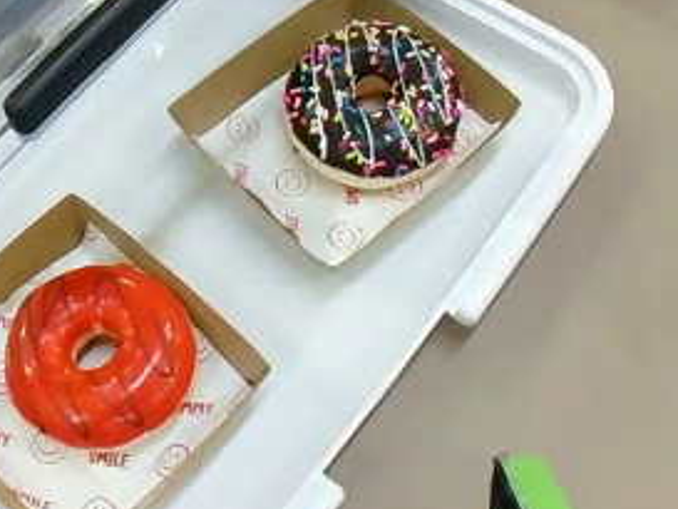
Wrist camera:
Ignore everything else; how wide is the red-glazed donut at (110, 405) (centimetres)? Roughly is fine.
Approximately 9 cm.
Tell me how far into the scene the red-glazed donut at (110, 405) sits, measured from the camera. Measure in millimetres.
Approximately 398 mm.
